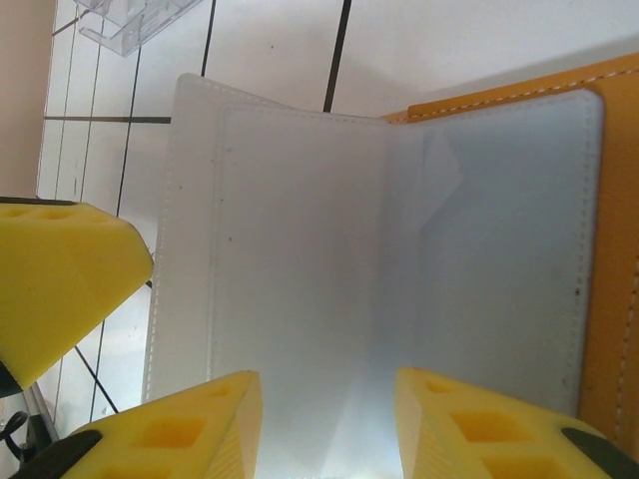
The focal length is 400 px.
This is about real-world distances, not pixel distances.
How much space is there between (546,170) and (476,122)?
0.070 ft

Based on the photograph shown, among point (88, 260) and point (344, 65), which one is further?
point (344, 65)

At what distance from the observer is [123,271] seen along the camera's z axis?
0.11 metres

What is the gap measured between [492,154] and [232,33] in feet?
0.50

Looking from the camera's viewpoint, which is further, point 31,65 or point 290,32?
point 31,65

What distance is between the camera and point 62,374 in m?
0.38

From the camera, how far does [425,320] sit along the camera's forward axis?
10.3cm

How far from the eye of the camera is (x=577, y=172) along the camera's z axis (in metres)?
0.08

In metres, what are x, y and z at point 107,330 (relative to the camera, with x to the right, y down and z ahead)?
(-0.158, 0.065, 0.293)

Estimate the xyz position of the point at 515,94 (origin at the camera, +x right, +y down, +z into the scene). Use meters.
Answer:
(0.048, -0.036, 0.095)

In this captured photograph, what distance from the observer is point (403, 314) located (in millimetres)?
108

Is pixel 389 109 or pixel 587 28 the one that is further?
pixel 389 109

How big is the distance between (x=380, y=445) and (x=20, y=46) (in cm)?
62.5

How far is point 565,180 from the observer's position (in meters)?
0.08

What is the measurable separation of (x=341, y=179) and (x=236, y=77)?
0.10 m

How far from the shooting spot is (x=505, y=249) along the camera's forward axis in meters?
0.09

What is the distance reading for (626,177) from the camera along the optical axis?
7.4 cm
